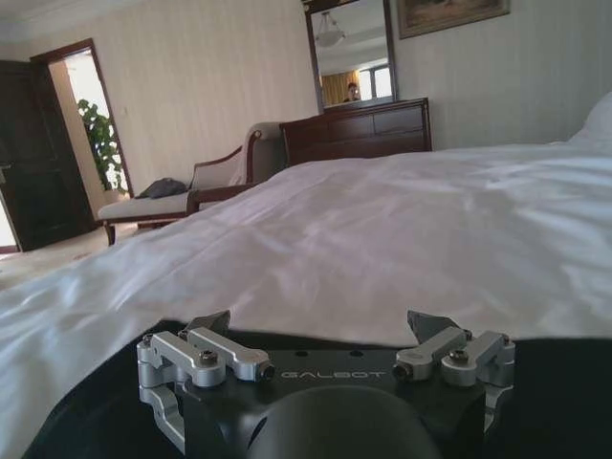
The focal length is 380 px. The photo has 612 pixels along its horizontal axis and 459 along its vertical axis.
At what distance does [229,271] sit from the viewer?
42.4 cm

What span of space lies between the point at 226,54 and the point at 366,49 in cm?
133.1

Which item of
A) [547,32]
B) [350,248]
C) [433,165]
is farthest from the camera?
[547,32]

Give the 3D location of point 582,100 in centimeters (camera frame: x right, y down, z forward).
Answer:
(209.3, -98.2, 277.3)

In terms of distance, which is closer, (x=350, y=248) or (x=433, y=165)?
(x=350, y=248)

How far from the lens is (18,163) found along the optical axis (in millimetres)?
3956

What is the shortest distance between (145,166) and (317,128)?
2207 millimetres

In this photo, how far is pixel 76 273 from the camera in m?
0.513

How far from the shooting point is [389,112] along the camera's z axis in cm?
277.4

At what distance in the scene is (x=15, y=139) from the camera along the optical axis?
395.1 centimetres

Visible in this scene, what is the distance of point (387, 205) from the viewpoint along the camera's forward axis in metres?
0.611

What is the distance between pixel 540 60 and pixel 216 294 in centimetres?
334.1

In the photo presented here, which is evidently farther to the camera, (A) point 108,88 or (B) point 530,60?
(A) point 108,88

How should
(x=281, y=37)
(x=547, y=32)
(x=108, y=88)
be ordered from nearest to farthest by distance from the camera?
(x=547, y=32) < (x=281, y=37) < (x=108, y=88)

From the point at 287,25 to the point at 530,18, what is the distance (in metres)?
1.903

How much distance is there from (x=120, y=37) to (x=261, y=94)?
5.476ft

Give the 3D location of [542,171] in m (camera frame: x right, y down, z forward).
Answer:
(0.393, -0.099, 0.607)

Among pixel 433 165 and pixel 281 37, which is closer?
pixel 433 165

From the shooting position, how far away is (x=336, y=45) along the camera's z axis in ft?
10.358

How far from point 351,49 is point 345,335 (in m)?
3.293

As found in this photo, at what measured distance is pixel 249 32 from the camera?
3388mm

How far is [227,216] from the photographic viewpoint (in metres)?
0.764

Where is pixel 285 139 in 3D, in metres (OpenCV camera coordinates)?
(-0.139, -0.765, 3.079)
